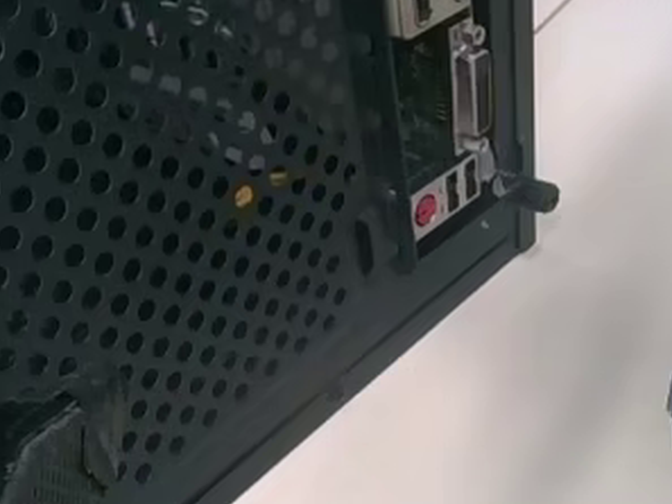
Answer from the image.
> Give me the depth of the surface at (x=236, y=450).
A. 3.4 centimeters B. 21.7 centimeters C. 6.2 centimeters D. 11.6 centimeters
B
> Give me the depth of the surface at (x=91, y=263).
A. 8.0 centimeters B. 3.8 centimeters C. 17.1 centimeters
C
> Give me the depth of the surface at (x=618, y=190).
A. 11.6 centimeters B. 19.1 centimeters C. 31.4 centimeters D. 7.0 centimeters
C
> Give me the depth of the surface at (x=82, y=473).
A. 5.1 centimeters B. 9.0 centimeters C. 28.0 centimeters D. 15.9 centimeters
B
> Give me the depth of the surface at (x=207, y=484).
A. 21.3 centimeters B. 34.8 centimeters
A
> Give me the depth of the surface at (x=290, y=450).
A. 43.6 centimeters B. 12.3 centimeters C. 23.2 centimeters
C
